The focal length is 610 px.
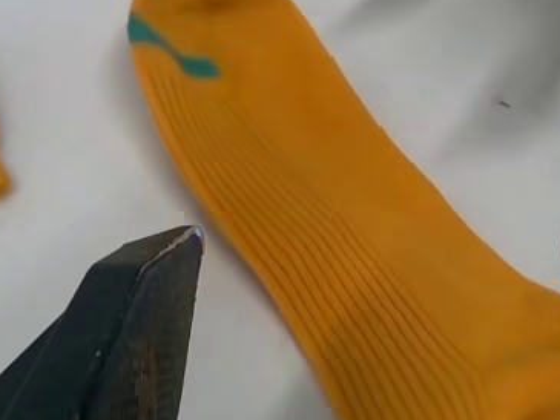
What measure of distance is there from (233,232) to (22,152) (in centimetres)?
6.5

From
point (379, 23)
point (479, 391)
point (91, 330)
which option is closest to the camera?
point (91, 330)

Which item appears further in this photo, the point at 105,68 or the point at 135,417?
the point at 105,68

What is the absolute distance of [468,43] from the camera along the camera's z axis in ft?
0.85

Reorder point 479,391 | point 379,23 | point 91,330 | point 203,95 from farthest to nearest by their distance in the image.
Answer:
point 379,23
point 203,95
point 479,391
point 91,330

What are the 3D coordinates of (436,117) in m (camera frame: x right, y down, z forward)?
(0.061, -0.036, 0.231)

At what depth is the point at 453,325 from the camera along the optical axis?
0.17m

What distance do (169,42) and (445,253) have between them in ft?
0.36

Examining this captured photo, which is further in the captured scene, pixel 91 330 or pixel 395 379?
pixel 395 379

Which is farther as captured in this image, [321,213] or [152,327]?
[321,213]

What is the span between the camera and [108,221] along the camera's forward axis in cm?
17.5

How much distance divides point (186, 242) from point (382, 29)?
0.605 feet

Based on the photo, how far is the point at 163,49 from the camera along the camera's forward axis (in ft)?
0.63

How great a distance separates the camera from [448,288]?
181mm

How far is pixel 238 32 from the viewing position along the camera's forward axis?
213 millimetres

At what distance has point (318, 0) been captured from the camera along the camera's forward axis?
0.817 ft

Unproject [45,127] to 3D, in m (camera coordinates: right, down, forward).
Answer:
(-0.070, -0.025, 0.186)

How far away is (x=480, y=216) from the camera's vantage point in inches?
8.27

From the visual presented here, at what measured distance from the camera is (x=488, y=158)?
22.6cm

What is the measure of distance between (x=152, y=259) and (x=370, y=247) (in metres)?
0.11

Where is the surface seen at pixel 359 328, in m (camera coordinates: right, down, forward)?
(0.022, 0.033, 0.170)

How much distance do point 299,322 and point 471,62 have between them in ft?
0.49

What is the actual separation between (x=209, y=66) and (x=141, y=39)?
27 millimetres
